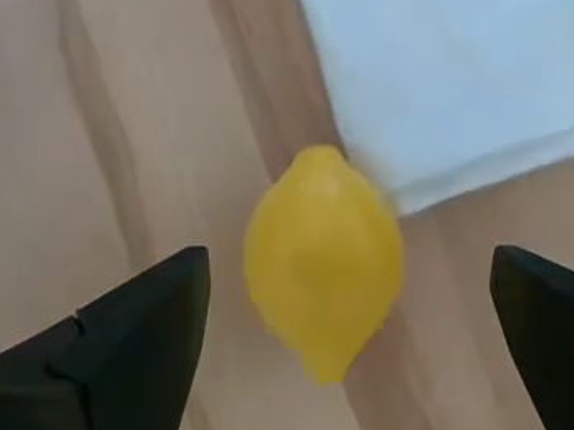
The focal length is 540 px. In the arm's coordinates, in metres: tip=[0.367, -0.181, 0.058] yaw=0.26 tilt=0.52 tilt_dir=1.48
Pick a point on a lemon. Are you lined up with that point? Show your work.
Lemon: at (324, 263)
Going straight down, the gripper lands at: (319, 270)
Error right in the picture ≈ 0.002 m
Error up in the picture ≈ 0.003 m
Picture right, in the arm's axes = (cos(yaw), sin(yaw)) = (cos(0.26), sin(0.26)) = (0.966, 0.257)
Picture up, in the arm's axes = (-sin(yaw), cos(yaw)) = (-0.257, 0.966)
Move = error right · picture right + error up · picture up = 0.002 · (0.966, 0.257) + 0.003 · (-0.257, 0.966) = (0.001, 0.003) m
New position = tip + move = (0.367, -0.181) + (0.001, 0.003) = (0.368, -0.178) m
Distance to move = √(0.001² + 0.003²) = 0.003 m
Lined up (within 0.02 m)? 0.003 < 0.02, so yes
